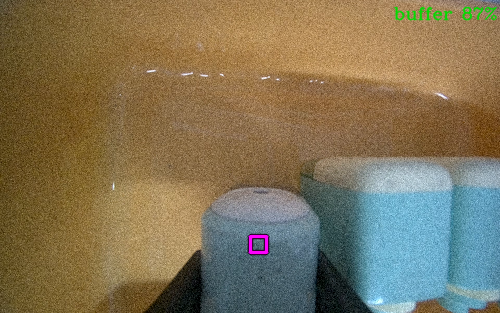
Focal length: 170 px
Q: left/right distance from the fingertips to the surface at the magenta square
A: Right by 0.1 cm
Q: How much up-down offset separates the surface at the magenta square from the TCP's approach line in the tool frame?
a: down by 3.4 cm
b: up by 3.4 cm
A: b
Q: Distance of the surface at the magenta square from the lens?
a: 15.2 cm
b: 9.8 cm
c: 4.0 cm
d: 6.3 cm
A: d
